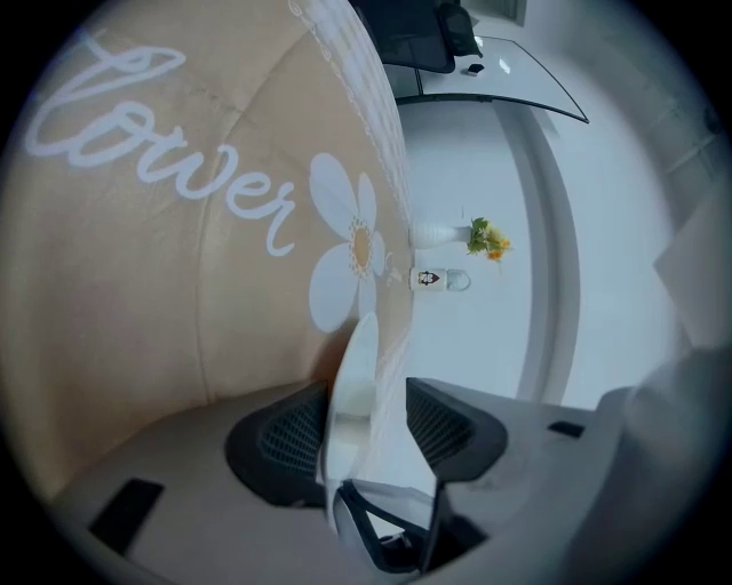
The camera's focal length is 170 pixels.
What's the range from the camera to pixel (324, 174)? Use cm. The depth is 10.0 centimeters.
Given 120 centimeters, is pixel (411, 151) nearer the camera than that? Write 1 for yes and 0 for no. 1
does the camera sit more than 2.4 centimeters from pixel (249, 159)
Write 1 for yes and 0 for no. 1
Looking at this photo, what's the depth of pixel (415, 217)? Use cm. It's 78.3 centimeters away.
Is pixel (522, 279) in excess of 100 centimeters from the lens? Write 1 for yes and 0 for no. 0
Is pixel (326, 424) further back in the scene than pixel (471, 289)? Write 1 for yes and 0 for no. 0
